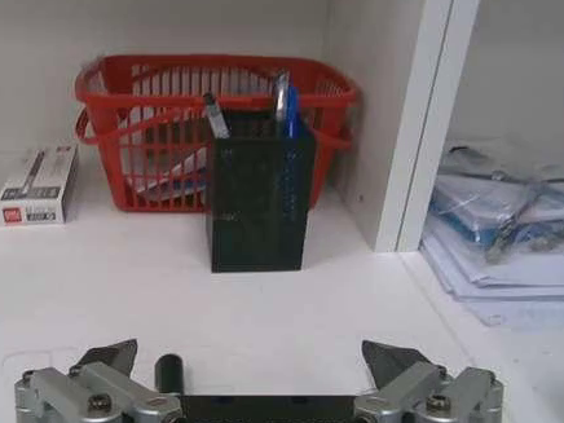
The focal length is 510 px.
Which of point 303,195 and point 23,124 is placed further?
point 23,124

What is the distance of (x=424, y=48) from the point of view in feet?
1.201

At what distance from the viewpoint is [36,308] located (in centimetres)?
33.1

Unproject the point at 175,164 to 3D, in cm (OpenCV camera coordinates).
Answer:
(-9.5, -4.1, 44.2)

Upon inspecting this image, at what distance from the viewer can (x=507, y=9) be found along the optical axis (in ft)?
2.021

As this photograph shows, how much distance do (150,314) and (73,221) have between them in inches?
6.18

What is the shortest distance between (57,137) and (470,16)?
0.451 metres

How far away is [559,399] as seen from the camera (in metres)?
0.308

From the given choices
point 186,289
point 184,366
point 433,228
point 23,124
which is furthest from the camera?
point 23,124

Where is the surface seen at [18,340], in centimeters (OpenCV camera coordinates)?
(-16.7, 8.2, 30.2)

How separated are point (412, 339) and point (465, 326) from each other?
4.4 cm

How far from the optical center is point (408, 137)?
39.6 centimetres

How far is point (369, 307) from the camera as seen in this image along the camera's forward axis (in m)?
0.370

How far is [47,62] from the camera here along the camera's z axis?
1.776ft

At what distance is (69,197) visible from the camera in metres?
0.473

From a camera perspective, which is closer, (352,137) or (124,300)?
(124,300)

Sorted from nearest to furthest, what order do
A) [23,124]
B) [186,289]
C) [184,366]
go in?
[184,366], [186,289], [23,124]

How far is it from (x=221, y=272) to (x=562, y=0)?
51.6 cm

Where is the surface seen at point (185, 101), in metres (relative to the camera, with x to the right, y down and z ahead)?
(-0.077, -0.087, 0.401)

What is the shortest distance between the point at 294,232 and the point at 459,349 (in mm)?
138

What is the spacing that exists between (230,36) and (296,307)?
340 mm

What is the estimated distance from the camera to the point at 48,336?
0.308m
